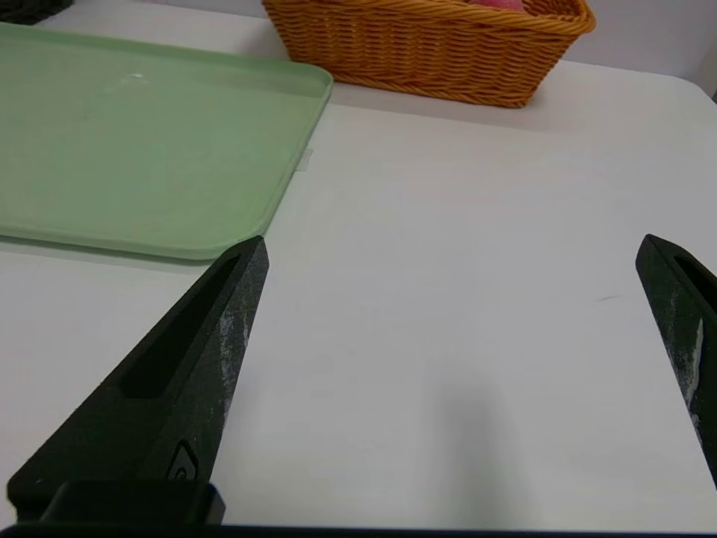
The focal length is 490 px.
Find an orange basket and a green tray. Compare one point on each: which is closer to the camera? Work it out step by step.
Orange basket: pixel (449, 49), depth ≈ 40.7 cm
Green tray: pixel (117, 144), depth ≈ 33.2 cm
Compare the depths: 33.2 < 40.7
Answer: green tray
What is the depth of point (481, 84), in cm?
43.3
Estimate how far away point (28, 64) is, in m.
0.40
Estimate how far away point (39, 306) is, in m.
0.23
